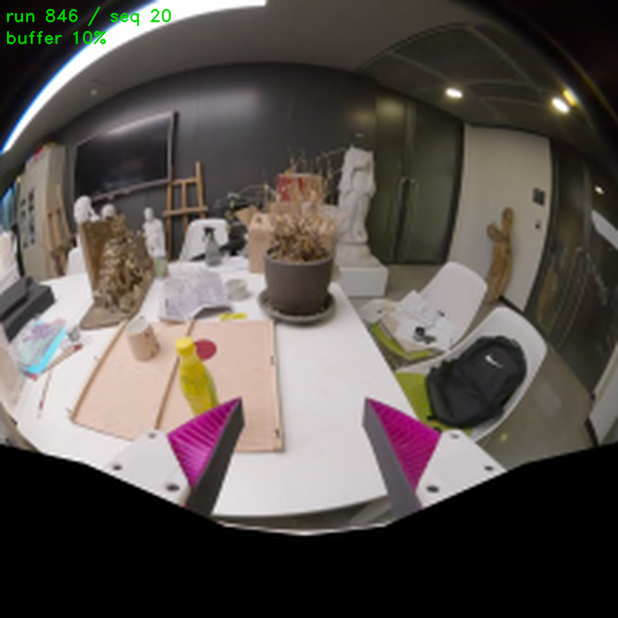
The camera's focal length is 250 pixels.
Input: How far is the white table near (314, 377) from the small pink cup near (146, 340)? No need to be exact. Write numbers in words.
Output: Four hundred seventy-six millimetres.
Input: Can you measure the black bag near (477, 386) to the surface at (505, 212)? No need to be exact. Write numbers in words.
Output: Two thousand nine hundred eighteen millimetres.
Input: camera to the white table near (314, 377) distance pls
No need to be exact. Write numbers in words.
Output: Six hundred twenty-one millimetres.
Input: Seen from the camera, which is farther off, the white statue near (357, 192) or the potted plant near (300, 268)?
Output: The white statue.
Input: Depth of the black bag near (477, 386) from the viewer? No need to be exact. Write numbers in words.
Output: Seven hundred seventy-seven millimetres.
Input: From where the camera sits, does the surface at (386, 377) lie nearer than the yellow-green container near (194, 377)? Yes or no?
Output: No.
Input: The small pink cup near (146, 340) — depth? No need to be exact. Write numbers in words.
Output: Five hundred eighty-three millimetres.
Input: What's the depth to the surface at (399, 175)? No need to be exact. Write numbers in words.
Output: Two thousand nine hundred forty-nine millimetres.
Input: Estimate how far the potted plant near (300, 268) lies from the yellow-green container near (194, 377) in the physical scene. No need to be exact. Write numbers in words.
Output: Four hundred sixty-one millimetres.
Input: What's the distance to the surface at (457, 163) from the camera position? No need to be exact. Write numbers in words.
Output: Two thousand nine hundred fifty-three millimetres.
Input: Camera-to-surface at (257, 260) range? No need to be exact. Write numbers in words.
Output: One thousand one hundred twenty-six millimetres.
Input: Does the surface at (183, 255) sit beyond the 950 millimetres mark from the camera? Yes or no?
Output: Yes.
